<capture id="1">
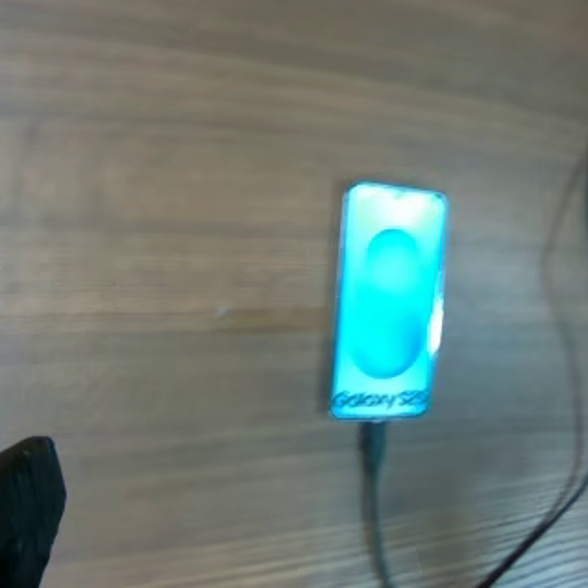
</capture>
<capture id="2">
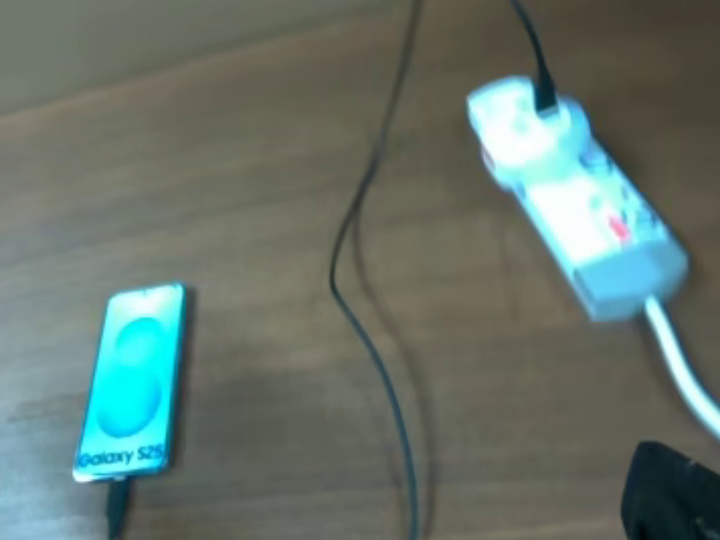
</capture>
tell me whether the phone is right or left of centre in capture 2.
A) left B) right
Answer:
A)
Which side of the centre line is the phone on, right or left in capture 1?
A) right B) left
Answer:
A)
